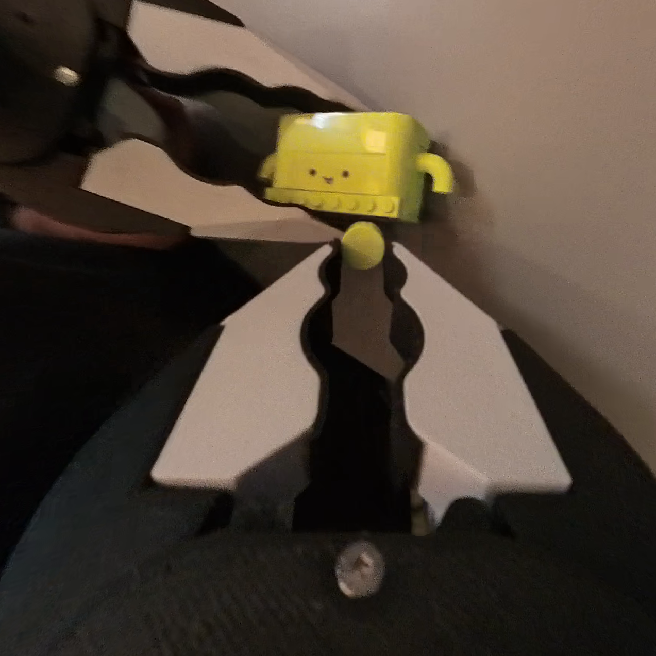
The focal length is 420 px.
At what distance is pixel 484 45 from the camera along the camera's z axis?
0.155 metres

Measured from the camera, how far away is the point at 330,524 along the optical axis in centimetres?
22.2

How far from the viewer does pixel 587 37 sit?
137 mm

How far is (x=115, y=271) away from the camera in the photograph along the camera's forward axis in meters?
0.226

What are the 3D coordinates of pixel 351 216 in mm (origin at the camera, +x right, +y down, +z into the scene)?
(11, -49, 175)

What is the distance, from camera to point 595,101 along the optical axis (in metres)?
0.143

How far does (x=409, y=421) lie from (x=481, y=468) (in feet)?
0.045

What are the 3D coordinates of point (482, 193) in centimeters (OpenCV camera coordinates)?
(7.0, -6.1, 17.5)

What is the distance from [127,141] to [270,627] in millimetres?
161

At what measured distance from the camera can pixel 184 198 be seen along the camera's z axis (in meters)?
0.158

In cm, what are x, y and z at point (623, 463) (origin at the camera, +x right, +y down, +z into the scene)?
(4.7, 2.1, 6.5)

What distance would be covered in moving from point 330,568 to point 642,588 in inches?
1.54

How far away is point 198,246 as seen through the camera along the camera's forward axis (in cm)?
25.9

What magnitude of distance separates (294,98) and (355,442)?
0.583 feet

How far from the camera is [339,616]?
0.050 m

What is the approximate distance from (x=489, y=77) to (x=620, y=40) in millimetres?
47

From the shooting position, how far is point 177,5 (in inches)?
5.92
